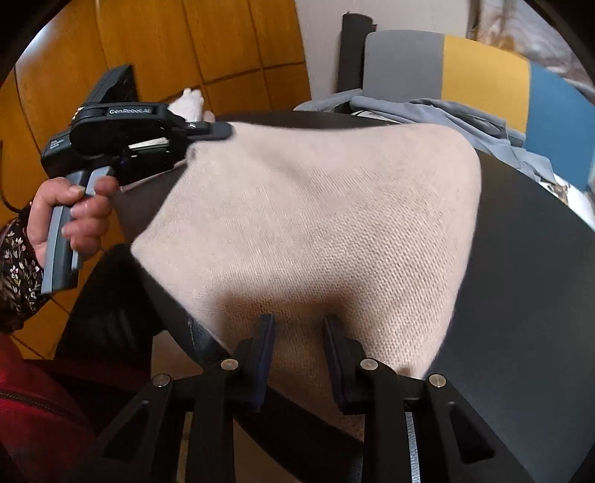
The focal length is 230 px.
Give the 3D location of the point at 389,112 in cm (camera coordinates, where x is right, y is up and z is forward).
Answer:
(32.2, 51.9, 63.5)

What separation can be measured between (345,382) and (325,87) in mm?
1590

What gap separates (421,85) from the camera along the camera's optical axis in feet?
1.986

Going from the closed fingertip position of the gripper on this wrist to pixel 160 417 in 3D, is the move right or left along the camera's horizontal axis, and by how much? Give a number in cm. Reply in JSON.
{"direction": "left", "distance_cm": 3.7}

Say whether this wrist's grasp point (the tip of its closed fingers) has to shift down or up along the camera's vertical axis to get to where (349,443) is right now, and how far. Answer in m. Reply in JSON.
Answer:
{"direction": "down", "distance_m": 0.070}

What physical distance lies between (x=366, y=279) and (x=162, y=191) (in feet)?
1.294

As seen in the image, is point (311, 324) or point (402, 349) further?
point (311, 324)

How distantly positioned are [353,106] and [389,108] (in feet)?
0.549

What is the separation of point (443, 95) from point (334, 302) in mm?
960

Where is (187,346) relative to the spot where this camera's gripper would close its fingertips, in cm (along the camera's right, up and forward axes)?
(-8.8, -3.3, 2.7)

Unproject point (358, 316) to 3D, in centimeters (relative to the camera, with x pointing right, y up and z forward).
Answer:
(2.8, -2.7, 10.2)

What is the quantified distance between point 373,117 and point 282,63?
2.606 ft

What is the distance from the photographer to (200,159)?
0.176 meters

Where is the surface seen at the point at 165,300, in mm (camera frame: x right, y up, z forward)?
(-120, -37, 181)

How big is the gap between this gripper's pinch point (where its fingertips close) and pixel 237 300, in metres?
0.038

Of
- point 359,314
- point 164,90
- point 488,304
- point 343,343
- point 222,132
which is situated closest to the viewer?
point 343,343

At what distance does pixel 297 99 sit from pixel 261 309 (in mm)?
1496

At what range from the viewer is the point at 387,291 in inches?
4.00

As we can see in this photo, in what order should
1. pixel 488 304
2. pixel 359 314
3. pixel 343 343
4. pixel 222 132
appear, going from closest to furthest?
1. pixel 343 343
2. pixel 359 314
3. pixel 488 304
4. pixel 222 132

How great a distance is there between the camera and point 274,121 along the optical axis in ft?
1.615

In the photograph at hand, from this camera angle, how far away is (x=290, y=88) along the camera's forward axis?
1.104 meters

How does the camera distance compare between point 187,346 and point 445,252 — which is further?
point 187,346

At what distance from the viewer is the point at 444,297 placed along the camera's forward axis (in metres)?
0.098

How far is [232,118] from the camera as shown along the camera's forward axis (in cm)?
62.1

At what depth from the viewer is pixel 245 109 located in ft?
3.204

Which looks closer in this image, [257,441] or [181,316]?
[257,441]

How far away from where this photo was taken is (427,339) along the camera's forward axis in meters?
0.090
